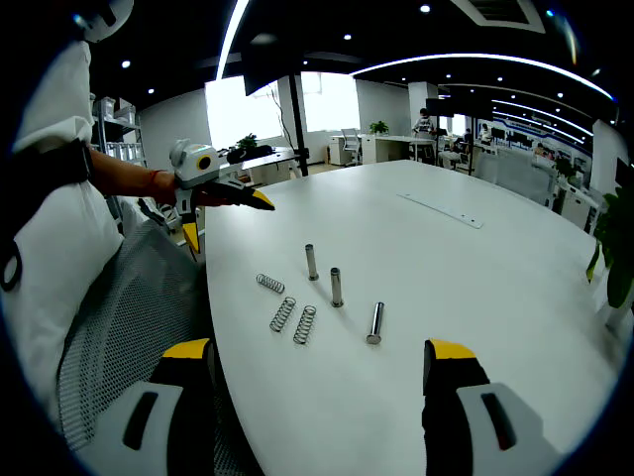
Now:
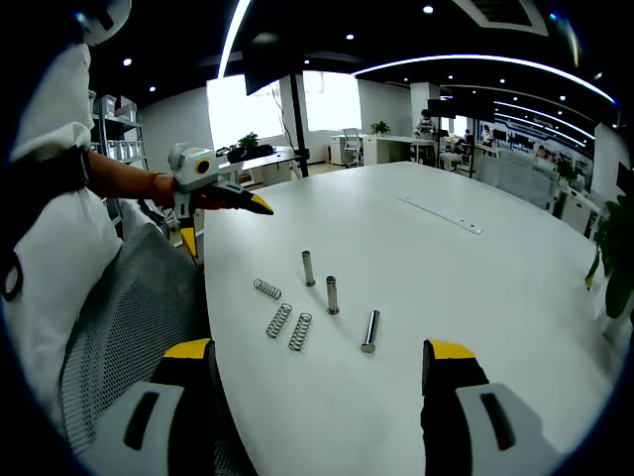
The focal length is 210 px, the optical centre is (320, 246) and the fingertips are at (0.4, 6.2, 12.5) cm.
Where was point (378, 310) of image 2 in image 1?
[383, 302]
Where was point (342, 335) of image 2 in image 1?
[346, 328]
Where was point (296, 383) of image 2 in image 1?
[301, 377]
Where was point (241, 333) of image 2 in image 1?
[244, 328]
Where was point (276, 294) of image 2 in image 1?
[280, 288]
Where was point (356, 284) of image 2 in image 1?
[358, 278]
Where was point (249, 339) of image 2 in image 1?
[252, 334]
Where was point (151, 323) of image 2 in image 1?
[152, 322]
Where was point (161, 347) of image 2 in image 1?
[163, 346]
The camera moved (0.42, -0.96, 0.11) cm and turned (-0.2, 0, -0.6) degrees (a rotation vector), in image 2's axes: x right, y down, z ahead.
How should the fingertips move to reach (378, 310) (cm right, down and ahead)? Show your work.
Match in image 1: (383, 302)
Lens distortion: small
Corrected for the turn = (383, 302) rotated by (0.2, 0, 0.6) degrees = (382, 302)
Parallax in y = 302 - 310 = -8 px, too small to triangulate
Depth by eye: about 26.8 cm
Right of the camera: about 7.9 cm
Down from the camera: about 8.7 cm
Offset = (right, down, depth) - fingertips = (7.9, 8.7, 26.8) - (0.4, 6.2, 12.5) = (7.5, 2.5, 14.3) cm
Between the fingers? no
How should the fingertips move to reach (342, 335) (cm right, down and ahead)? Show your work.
Match in image 1: (346, 328)
Lens distortion: small
Corrected for the turn = (346, 328) rotated by (0.2, 0, 0.6) degrees = (345, 327)
Parallax in y = 327 - 335 = -8 px, too small to triangulate
Depth by eye: about 24.2 cm
Right of the camera: about 2.7 cm
Down from the camera: about 11.0 cm
Offset = (right, down, depth) - fingertips = (2.7, 11.0, 24.2) - (0.4, 6.2, 12.5) = (2.3, 4.8, 11.7) cm
Between the fingers? no
